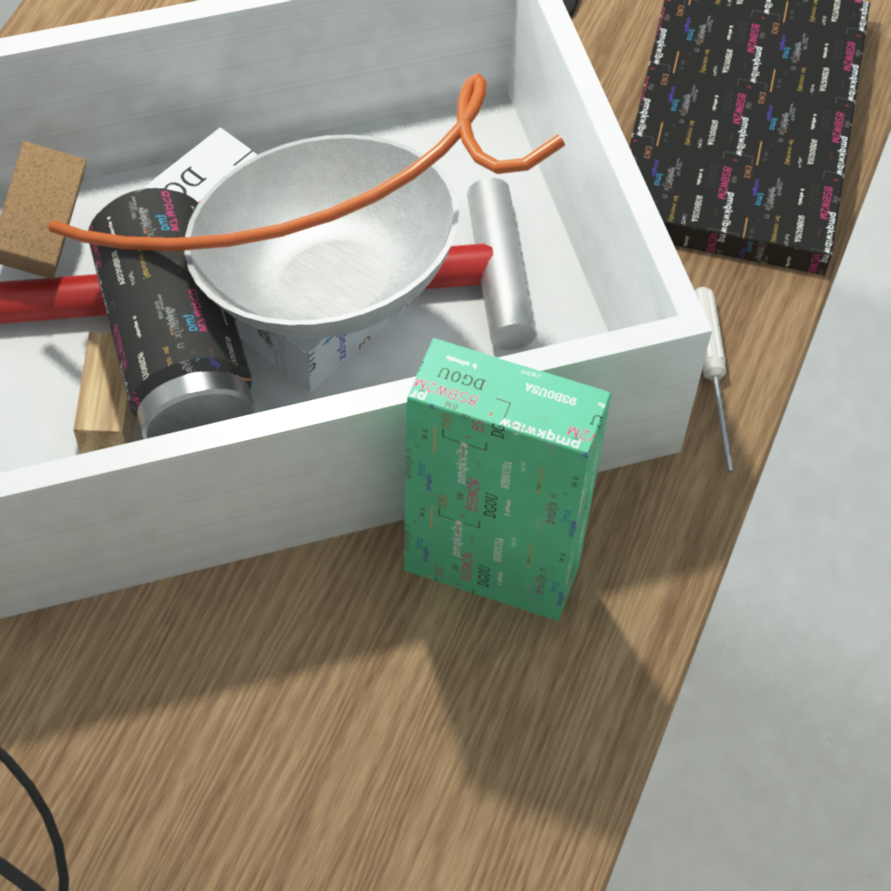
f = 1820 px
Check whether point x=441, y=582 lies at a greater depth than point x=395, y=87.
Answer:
No
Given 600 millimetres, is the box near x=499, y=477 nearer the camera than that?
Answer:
No
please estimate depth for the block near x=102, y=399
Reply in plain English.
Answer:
Relative to the camera, the block near x=102, y=399 sits at a depth of 1013 millimetres.
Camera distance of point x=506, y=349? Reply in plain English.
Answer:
Seen from the camera, point x=506, y=349 lies at a depth of 1075 millimetres.
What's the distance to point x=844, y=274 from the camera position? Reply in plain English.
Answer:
The z-distance from the camera to point x=844, y=274 is 1964 millimetres.
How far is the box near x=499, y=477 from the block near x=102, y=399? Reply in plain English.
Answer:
In the real scene, the box near x=499, y=477 and the block near x=102, y=399 are separated by 257 millimetres, point to point.
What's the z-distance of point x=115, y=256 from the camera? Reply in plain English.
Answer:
Point x=115, y=256 appears at a camera distance of 990 millimetres.
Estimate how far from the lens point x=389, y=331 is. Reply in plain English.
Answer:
The scene depth at point x=389, y=331 is 1081 millimetres.
